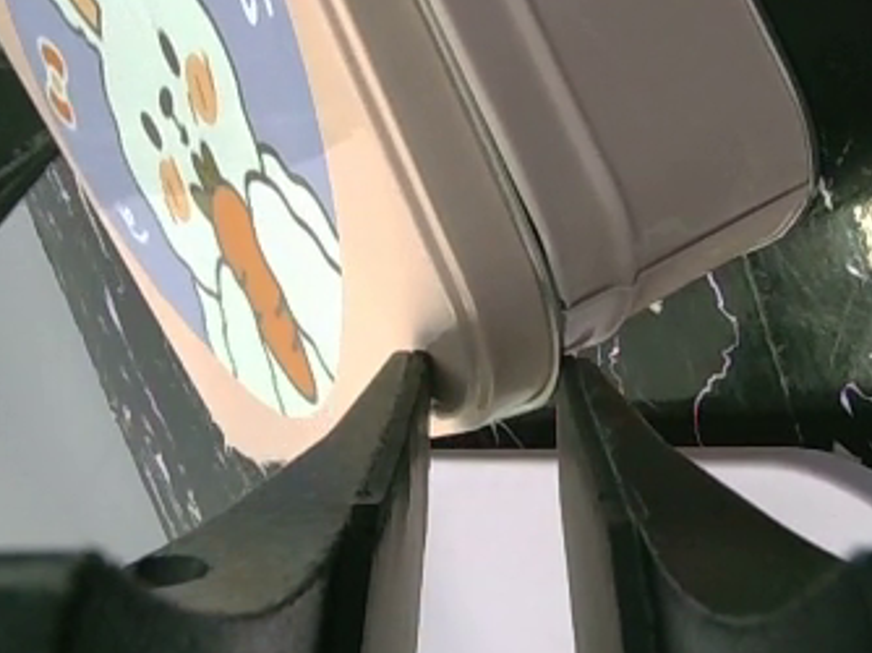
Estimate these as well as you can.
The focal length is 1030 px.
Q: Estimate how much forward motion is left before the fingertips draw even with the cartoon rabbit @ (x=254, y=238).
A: 45 mm in the pointing direction.
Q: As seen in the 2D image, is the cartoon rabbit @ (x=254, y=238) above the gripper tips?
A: Yes.
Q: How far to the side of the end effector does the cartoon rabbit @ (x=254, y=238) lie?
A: About 46 mm to the left.
